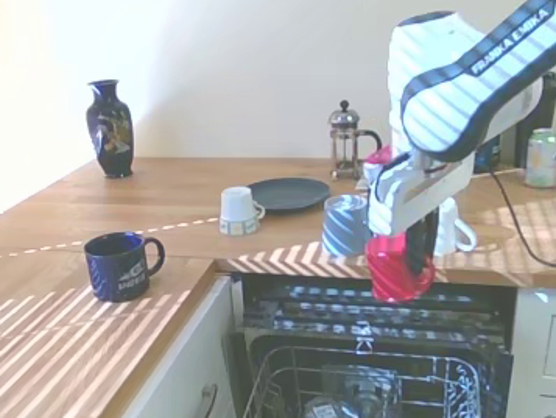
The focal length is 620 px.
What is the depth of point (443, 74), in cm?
60.6
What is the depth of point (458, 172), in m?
0.851
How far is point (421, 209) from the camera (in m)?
0.812
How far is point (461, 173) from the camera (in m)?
0.858
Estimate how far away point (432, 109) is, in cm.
61.8
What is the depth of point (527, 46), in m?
0.544
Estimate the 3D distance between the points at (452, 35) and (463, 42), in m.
0.015
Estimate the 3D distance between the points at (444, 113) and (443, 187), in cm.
23.9
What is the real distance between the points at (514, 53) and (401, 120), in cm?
13.4
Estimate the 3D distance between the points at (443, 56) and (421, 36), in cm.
3.4
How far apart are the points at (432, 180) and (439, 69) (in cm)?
22.8
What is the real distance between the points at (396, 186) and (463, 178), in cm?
16.1
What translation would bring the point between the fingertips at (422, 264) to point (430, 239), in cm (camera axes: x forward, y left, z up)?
-2.7, -0.3, 3.6
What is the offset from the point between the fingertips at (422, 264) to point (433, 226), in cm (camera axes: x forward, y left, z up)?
-3.2, -0.6, 5.4
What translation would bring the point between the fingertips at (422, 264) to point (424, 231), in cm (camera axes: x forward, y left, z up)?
-4.6, 1.0, 4.7
